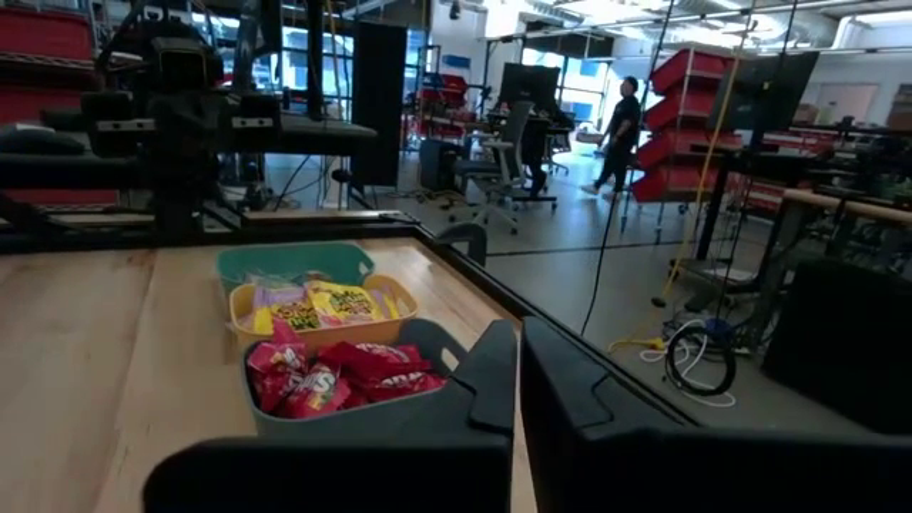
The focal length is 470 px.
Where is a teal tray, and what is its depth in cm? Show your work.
Position in the image: (280, 261)
Edge pixels: (220, 274), (369, 258)
Span in pixels = sqrt((369 - 220)^2 + (274 - 258)^2) = 150 px
True span: about 15.7 cm
Depth = focal length * true span / span in pixels = 470 * 15.7 / 150 = 49.2 cm
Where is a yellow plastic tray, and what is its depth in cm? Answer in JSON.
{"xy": [378, 332], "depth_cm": 38.0}
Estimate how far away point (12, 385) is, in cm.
34.6
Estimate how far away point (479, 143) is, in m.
4.183
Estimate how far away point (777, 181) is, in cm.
269.1
